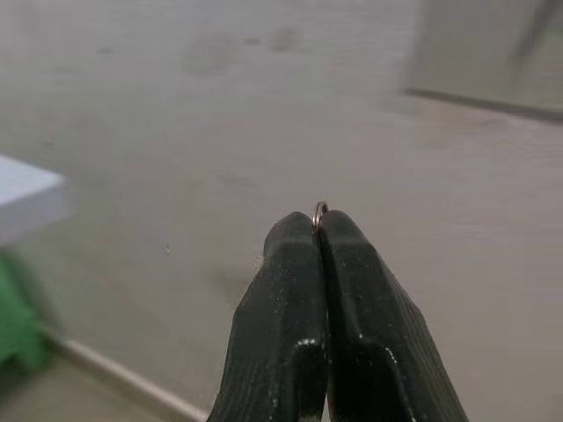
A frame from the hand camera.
**Check whether the distance from the camera to point 328,317 exceeds 2.8 cm.**
yep

**Work out how far point 296,114 is from the camera's viewpoint. (Unit: centimetres)**
44.7 cm

**Depth estimate for point 329,296, please. (Unit: centimetres)**
6.8 cm

**Which is further into the scene, point 435,357 or point 79,410?**
point 79,410

